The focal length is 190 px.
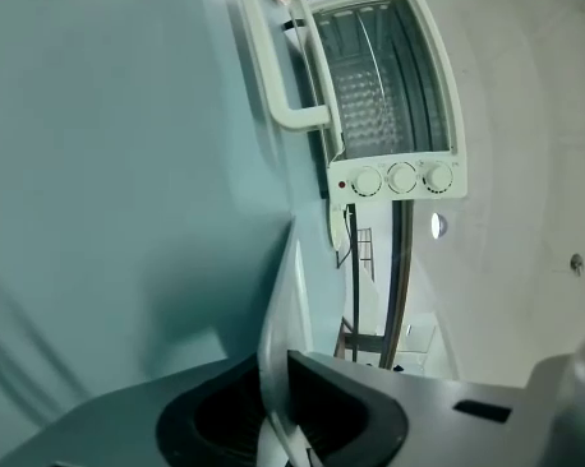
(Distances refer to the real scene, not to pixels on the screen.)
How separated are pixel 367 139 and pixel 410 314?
3.681 metres

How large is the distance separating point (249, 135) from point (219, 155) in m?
0.050

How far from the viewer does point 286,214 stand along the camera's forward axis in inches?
8.77

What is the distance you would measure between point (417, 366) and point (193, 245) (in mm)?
5051

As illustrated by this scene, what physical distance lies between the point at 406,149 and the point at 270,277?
21.11 inches

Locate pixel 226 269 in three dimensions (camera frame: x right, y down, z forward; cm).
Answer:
(-4.3, 2.4, 12.1)

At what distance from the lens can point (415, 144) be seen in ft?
1.456

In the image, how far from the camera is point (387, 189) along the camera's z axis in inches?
12.73

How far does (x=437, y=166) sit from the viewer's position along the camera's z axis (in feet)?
0.920

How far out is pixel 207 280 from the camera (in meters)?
0.104

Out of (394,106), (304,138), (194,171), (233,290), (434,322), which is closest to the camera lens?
(194,171)

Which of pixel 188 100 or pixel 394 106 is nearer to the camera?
pixel 188 100

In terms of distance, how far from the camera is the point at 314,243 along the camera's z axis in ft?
1.075

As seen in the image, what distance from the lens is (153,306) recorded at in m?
0.070

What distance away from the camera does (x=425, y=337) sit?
124.04 inches

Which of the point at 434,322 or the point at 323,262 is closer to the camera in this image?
the point at 323,262

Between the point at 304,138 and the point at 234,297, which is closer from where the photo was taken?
the point at 234,297

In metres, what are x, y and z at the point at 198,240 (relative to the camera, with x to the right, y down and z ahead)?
(-0.053, 0.003, 0.100)

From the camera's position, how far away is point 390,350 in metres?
0.897

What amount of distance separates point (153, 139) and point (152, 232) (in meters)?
0.046

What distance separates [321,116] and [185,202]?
0.116m

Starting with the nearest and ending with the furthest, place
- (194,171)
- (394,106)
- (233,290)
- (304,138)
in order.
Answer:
1. (194,171)
2. (233,290)
3. (304,138)
4. (394,106)

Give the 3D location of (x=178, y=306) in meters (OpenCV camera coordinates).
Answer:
(-0.058, 0.037, 0.083)
